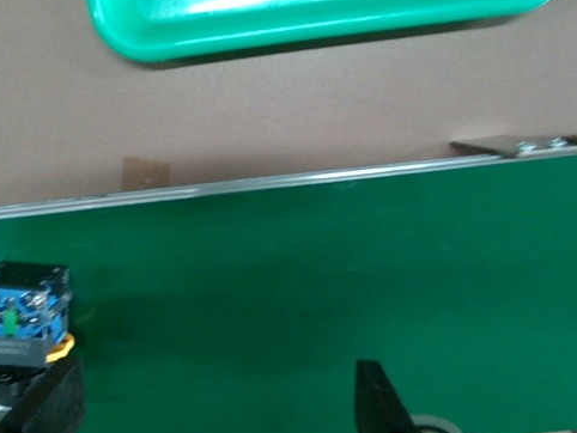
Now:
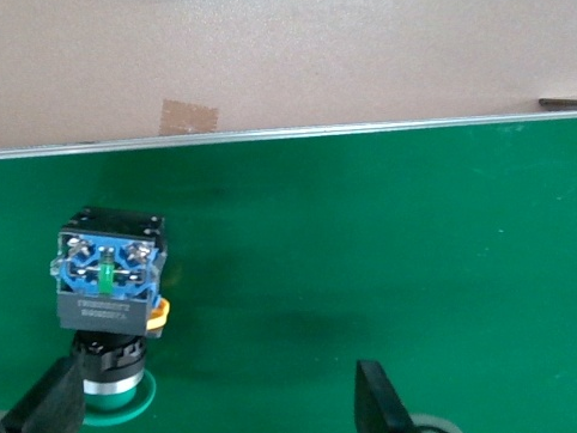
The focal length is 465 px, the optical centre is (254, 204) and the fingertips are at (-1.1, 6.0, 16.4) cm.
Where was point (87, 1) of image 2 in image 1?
[56, 78]
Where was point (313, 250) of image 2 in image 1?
[238, 286]
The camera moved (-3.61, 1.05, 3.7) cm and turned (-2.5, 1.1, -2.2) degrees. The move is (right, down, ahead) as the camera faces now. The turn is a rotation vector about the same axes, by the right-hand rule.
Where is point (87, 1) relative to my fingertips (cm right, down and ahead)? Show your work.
In image 1: (56, 78)
Lens distortion: small
Corrected for the turn = (56, 78) rotated by (2.5, -1.1, 2.2) degrees = (48, 47)
Parallax in y = 47 − 1 = 46 px
Pixels from centre = 47 − 204 = -157 px
Depth = (focal length × move down − pixels from centre × move ahead) / parallax = (465 × 1.05 − (-157) × 3.7) / 46 = (488.25 − (-580.9)) / 46 = 1069.15 / 46 = 23.2 cm
Right of the camera = (x − centre x) × depth / focal length = (87 − 254) × 23.2 / 465 = -8.3 cm
Down from the camera = (y − centre y) × depth / focal length = (1 − 204) × 23.2 / 465 = -10.1 cm
Offset = (right, down, depth) − fingertips = (-8.3, -10.1, 23.2) − (-1.1, 6.0, 16.4) = (-7.2, -16.1, 6.8) cm
Is that point where the fingertips would close? no
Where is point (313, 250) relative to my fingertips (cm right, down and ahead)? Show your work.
In image 1: (238, 286)
Lens distortion: small
Corrected for the turn = (238, 286) rotated by (2.5, -1.1, 2.2) degrees = (226, 264)
Parallax in x = 226 − 313 = -87 px
Pixels from centre = 226 − 254 = -28 px
Depth = (focal length × move right − pixels from centre × move ahead) / parallax = (465 × (-3.61) − (-28) × 3.7) / (-87) = (-1678.65 − (-103.6)) / (-87) = -1575.05 / (-87) = 18.1 cm
Right of the camera = (x − centre x) × depth / focal length = (313 − 254) × 18.1 / 465 = 2.3 cm
Down from the camera = (y − centre y) × depth / focal length = (250 − 204) × 18.1 / 465 = 1.8 cm
Offset = (right, down, depth) − fingertips = (2.3, 1.8, 18.1) − (-1.1, 6.0, 16.4) = (3.4, -4.2, 1.7) cm
Is that point where the fingertips would close? no
